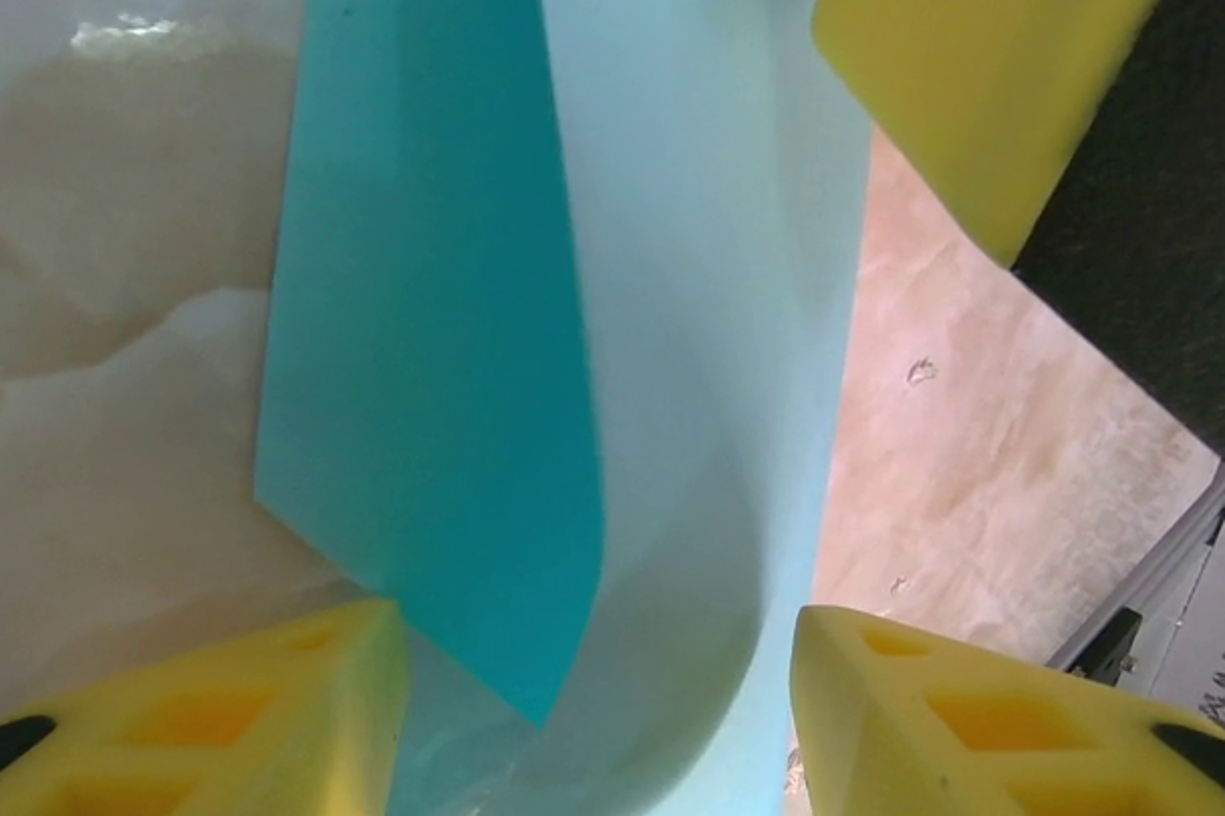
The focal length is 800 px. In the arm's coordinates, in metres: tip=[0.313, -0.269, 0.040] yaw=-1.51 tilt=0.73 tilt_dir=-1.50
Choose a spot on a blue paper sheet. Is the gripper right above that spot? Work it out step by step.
Blue paper sheet: pixel (430, 450)
Going straight down, the gripper lands at: (485, 542)
Gap right in the image ~ -0.007 m
Gap up in the image ~ 0.017 m
Image right, in the arm's axes = (cos(yaw), sin(yaw)) = (cos(-1.51), sin(-1.51)) = (0.061, -0.998)
Image up, in the arm's axes = (-sin(yaw), cos(yaw)) = (0.998, 0.061)
Move = gap right * image right + gap up * image up = -0.007 * (0.061, -0.998) + 0.017 * (0.998, 0.061) = (0.017, 0.008) m
Target = tip + move = (0.313, -0.269) + (0.017, 0.008) = (0.330, -0.261) m
Length of the move = sqrt(0.017**2 + 0.008**2) = 0.019 m
Lined up (within 0.02 m)? 0.019 < 0.02, so yes
